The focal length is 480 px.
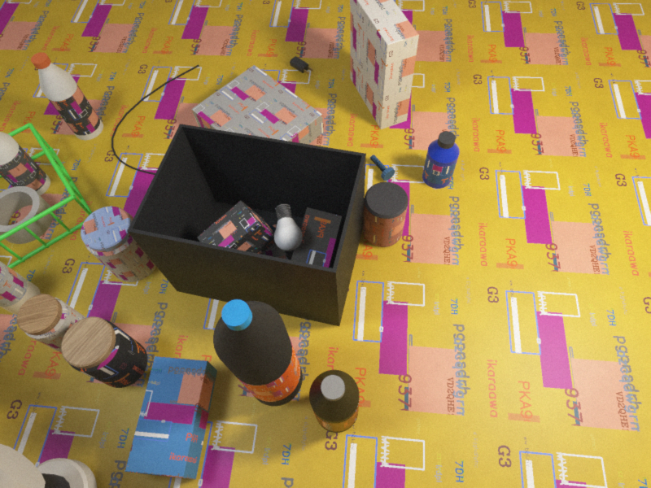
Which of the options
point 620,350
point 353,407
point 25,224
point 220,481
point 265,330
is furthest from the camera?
point 25,224

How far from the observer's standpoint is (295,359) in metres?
0.693

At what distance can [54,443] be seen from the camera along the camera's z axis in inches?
29.92

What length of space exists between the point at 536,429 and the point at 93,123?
1020 mm

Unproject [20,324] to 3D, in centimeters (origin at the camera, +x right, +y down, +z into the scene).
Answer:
(-44.2, 11.6, 70.3)

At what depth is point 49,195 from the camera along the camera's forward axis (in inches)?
38.85

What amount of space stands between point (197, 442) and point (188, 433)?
0.034 metres

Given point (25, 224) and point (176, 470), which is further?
point (25, 224)

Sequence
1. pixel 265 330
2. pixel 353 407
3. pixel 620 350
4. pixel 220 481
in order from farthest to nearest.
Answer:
1. pixel 620 350
2. pixel 220 481
3. pixel 353 407
4. pixel 265 330

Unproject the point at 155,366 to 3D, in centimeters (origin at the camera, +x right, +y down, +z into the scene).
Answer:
(-26.1, 18.8, 74.6)

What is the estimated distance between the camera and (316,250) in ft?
2.659

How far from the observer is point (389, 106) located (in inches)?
38.38

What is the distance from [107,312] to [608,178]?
3.187 feet

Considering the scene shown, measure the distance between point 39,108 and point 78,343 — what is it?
0.679 m

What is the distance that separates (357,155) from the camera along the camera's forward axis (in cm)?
72.4

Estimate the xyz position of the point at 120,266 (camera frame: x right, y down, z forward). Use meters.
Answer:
(-0.348, 0.038, 0.822)

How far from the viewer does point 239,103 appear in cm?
100.4

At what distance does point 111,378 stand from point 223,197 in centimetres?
37.7

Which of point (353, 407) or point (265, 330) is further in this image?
point (353, 407)

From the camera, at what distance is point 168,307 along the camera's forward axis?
859mm

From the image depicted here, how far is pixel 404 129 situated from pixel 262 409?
62.4cm

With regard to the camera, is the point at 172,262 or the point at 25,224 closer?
the point at 172,262

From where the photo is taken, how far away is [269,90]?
101.7 centimetres
